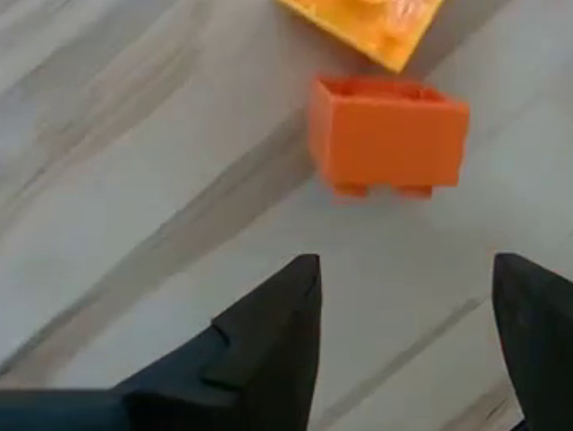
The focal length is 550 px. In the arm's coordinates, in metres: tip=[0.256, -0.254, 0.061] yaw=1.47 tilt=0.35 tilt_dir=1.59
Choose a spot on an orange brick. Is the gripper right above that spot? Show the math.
Orange brick: pixel (386, 135)
Spot straight below the gripper: (328, 199)
Error right in the picture ~ 0.003 m
Error up in the picture ~ 0.025 m
Picture right, in the arm's axes = (cos(yaw), sin(yaw)) = (cos(1.47), sin(1.47)) = (0.101, 0.995)
Picture up, in the arm's axes = (-sin(yaw), cos(yaw)) = (-0.995, 0.101)
Move = error right * picture right + error up * picture up = 0.003 * (0.101, 0.995) + 0.025 * (-0.995, 0.101) = (-0.025, 0.006) m
Target = tip + move = (0.256, -0.254) + (-0.025, 0.006) = (0.231, -0.248) m
Length of the move = sqrt((-0.025)**2 + 0.006**2) = 0.026 m
Lined up (within 0.02 m)? 0.026 >= 0.02, so no
